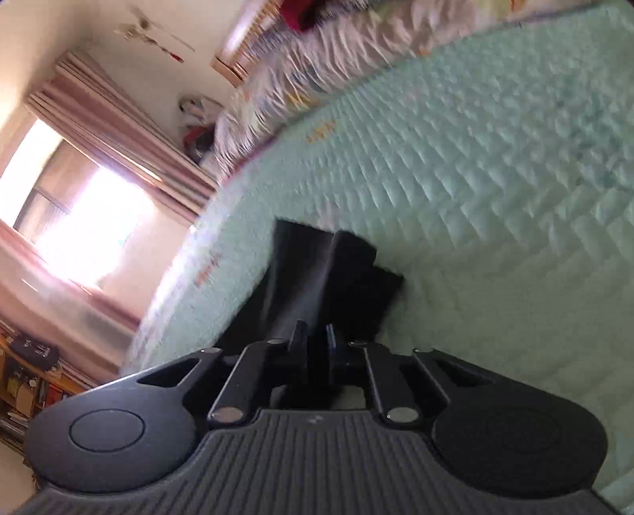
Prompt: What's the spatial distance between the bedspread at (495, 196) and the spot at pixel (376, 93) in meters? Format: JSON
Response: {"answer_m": 0.35}

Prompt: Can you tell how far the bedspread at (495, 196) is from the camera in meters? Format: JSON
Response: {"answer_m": 0.15}

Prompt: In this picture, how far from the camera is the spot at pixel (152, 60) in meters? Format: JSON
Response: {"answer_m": 1.69}

